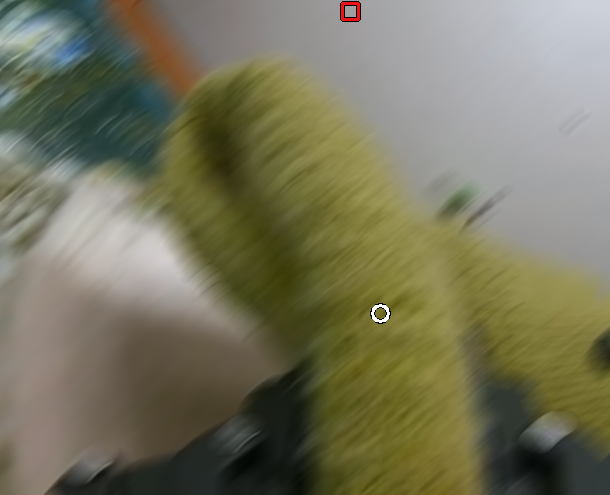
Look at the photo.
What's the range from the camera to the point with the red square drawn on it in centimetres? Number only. 182.2
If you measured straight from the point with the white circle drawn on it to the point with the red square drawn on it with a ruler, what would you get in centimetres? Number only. 200.3
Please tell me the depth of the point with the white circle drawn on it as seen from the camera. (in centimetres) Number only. 8.4
